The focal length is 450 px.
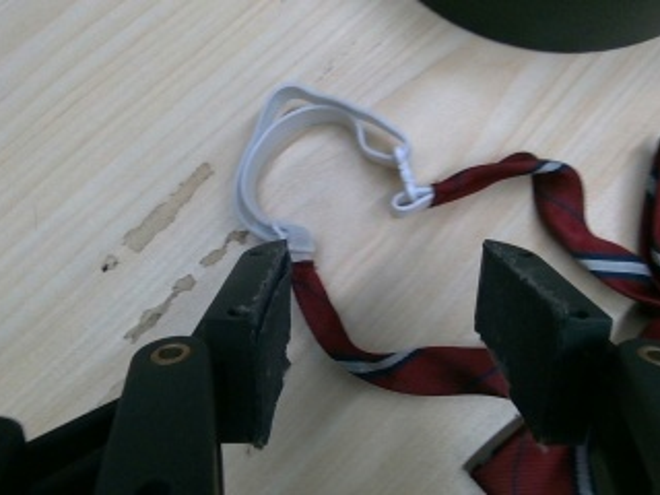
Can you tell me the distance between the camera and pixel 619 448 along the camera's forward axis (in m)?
0.062

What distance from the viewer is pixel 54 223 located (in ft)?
0.513

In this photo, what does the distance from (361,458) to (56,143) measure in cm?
15.0

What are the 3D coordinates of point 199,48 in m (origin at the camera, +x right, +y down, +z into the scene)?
(-0.048, -0.073, 0.166)

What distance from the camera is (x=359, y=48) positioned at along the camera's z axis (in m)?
0.161

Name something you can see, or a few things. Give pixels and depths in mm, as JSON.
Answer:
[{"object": "strap", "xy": [378, 355], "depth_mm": 135}]

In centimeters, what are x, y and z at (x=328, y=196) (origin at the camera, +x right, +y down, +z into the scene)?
(0.0, -1.7, 15.0)

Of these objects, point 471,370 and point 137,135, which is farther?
point 137,135

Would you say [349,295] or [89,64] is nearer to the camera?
[349,295]

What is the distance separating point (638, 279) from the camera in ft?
0.418

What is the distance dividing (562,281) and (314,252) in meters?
0.081

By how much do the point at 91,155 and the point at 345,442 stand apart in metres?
0.130

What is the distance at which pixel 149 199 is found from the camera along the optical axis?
0.510 ft

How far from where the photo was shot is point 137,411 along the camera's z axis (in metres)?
0.058

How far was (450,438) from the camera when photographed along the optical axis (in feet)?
0.432

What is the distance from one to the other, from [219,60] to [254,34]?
0.054 feet

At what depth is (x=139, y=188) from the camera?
0.513ft
